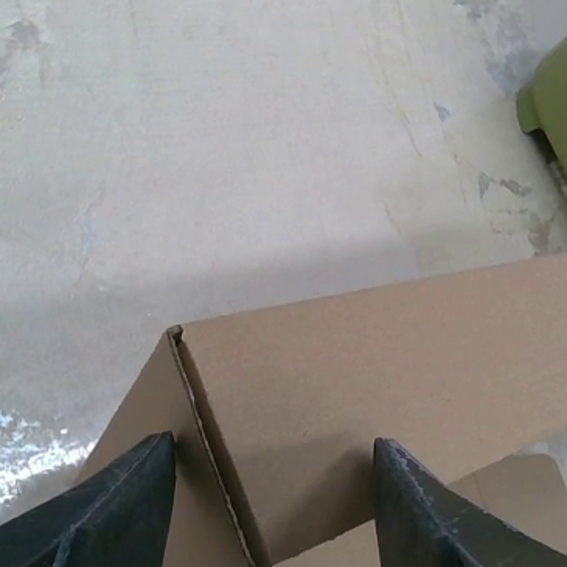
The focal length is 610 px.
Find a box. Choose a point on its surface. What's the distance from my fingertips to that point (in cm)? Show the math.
Where the fingertips would meet: at (271, 448), depth ≈ 14.8 cm
Box: at (469, 365), depth ≈ 18.3 cm
Ahead = object depth − fingertip depth = 18.3 − 14.8 = 3.5 cm
Right of the fingertips ≈ 5.8 cm
Down from the fingertips ≈ -1.9 cm
Distance = √(ahead² + right² + down²) = √(3.5² + 5.8² + (-1.9)²) = 7.0 cm
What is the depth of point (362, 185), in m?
0.442
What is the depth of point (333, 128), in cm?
44.4
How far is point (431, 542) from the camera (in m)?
0.084
